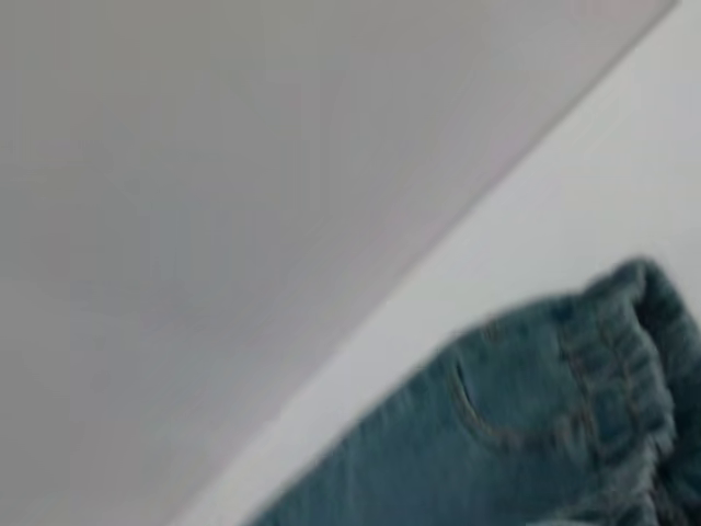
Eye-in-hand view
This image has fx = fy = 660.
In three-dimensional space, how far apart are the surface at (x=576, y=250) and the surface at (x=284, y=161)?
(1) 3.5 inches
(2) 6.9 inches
(2) 6.9 inches
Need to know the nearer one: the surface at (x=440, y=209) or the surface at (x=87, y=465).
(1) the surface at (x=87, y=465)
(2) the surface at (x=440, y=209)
(2) the surface at (x=440, y=209)
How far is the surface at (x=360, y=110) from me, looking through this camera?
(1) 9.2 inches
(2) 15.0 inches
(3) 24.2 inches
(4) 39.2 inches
(2) 15.0 inches
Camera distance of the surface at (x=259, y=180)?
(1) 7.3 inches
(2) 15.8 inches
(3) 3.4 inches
(2) 15.8 inches
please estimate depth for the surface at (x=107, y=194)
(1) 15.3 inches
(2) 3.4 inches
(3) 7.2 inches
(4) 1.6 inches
(1) 15.3 inches
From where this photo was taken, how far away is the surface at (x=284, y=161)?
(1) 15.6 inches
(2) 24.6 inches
(1) 15.6 inches
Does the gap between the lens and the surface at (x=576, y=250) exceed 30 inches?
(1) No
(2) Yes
(1) No
